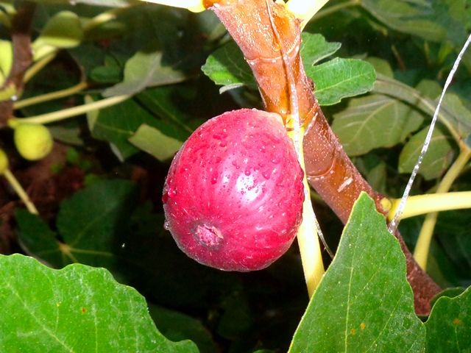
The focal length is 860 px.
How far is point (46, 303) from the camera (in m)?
0.269
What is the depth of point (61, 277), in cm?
27.2
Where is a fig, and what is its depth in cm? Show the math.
Pixel: (235, 191)
Opposite edges: (220, 269), (251, 110)
Apparent size = √((251 - 220)² + (269 - 110)²) = 162 px
Real size ≈ 5.1 cm
Depth = focal length · real size / apparent size = 860 · 5.1 / 162 = 27.1 cm
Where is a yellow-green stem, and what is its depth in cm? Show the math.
Pixel: (309, 232)
Opposite edges: (300, 129), (312, 295)
Apparent size = √((312 - 300)² + (295 - 129)²) = 166 px
Real size ≈ 5.5 cm
Depth = focal length · real size / apparent size = 860 · 5.5 / 166 = 28.5 cm
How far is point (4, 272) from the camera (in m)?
0.264
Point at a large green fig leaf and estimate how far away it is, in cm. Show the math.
Pixel: (82, 226)
Opposite edges: (26, 249), (135, 201)
Apparent size = √((135 - 26)² + (249 - 201)²) = 119 px
Real size ≈ 7.7 cm
Depth = focal length · real size / apparent size = 860 · 7.7 / 119 = 55.6 cm
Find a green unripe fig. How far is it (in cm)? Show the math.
Pixel: (32, 140)
Opposite edges: (15, 127), (48, 152)
Apparent size = √((48 - 15)² + (152 - 127)²) = 41 px
Real size ≈ 2.3 cm
Depth = focal length · real size / apparent size = 860 · 2.3 / 41 = 48.2 cm
